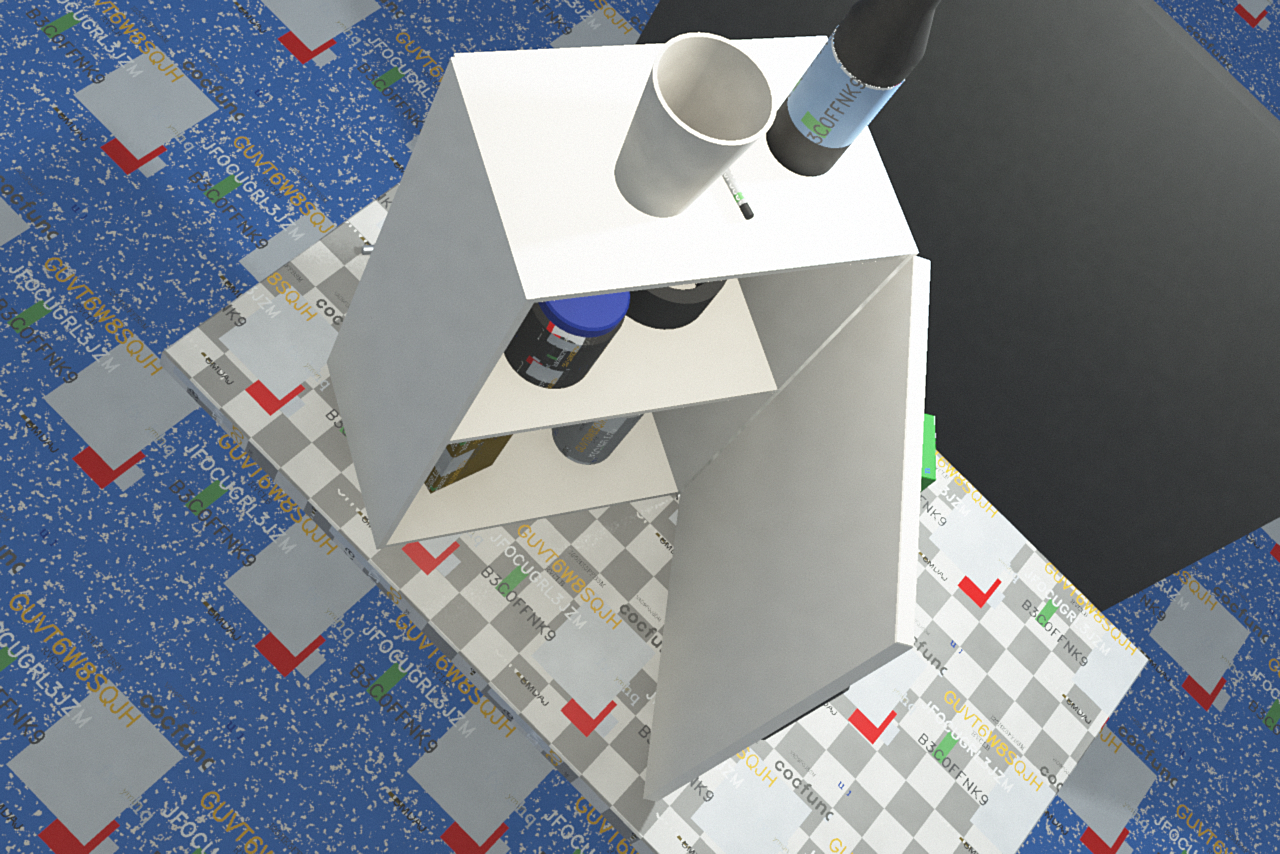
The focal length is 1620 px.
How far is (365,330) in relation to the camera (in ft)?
4.692

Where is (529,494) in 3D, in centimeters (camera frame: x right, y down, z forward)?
(-10.7, 6.5, 157.0)

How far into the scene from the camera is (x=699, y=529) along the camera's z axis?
154.2 centimetres

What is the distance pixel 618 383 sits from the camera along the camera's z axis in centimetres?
137.1

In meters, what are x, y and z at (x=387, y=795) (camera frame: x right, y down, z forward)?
(-0.357, 0.521, 2.286)

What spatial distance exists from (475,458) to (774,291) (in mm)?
324

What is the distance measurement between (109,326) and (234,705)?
61.1cm

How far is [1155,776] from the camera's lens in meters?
2.752

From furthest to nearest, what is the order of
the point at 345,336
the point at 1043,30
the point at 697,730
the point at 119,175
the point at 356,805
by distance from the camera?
the point at 119,175
the point at 356,805
the point at 1043,30
the point at 345,336
the point at 697,730

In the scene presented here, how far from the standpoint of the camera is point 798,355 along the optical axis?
54.58 inches

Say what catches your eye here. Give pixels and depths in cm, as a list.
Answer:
- cup (706, 103): 113.4 cm

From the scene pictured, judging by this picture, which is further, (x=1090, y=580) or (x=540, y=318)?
(x=1090, y=580)

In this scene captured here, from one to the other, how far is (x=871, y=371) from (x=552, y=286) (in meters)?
0.282

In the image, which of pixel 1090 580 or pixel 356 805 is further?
pixel 356 805

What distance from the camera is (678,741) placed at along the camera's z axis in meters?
1.436

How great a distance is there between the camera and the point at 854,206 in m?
1.222

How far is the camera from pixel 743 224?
1.178m

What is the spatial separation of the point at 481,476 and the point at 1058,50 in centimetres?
72.8
